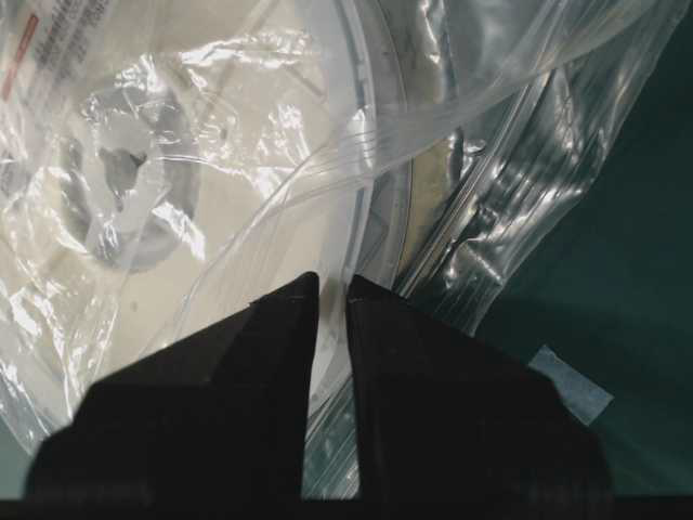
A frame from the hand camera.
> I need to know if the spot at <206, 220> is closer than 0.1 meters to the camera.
No.
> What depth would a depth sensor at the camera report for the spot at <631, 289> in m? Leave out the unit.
0.142
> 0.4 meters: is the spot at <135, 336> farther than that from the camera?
No.
